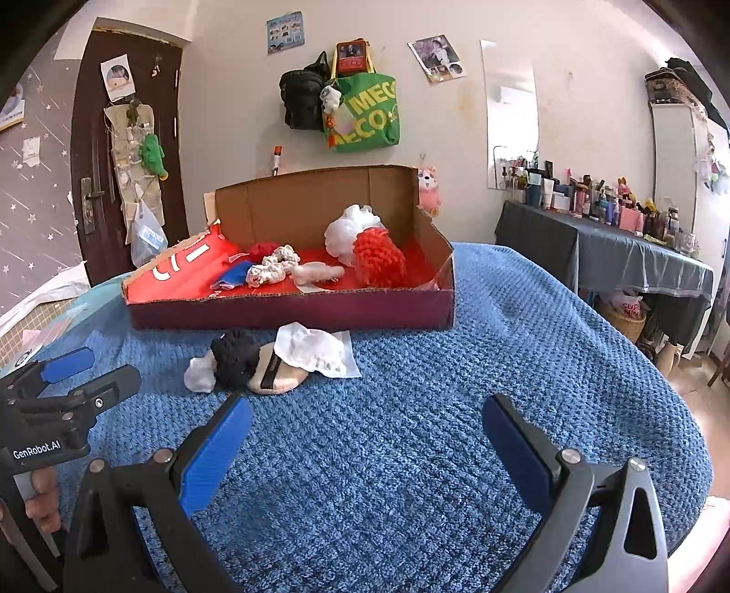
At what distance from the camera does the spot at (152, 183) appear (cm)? 101.7 centimeters, roughly.
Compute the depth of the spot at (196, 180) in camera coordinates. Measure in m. 1.287 meters from the camera.
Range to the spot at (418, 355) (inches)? Approximately 8.2 inches.
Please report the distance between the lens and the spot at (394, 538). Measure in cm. About 9.1 centimeters.
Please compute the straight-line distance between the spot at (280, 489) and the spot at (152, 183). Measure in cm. About 160.6 centimeters.
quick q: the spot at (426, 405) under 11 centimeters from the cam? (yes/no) No.
